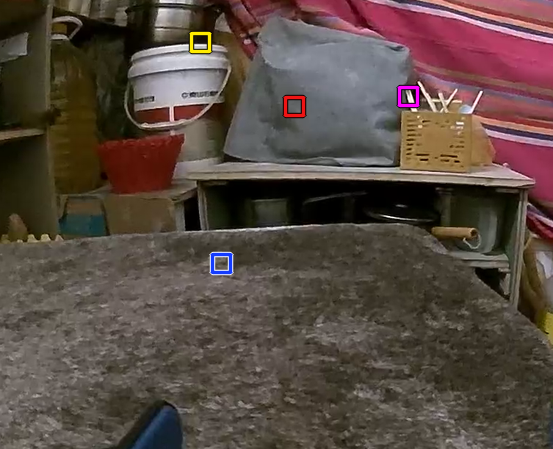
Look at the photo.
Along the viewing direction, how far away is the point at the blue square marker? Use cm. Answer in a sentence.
It's about 54.7 centimetres away.
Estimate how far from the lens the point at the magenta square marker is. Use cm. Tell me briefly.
Roughly 98.3 centimetres.
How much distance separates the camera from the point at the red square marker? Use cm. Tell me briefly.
About 106.4 centimetres from the camera.
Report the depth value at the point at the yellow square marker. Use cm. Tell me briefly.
Somewhere near 123.0 centimetres.
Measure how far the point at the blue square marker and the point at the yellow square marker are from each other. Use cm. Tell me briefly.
Close to 90.8 centimetres.
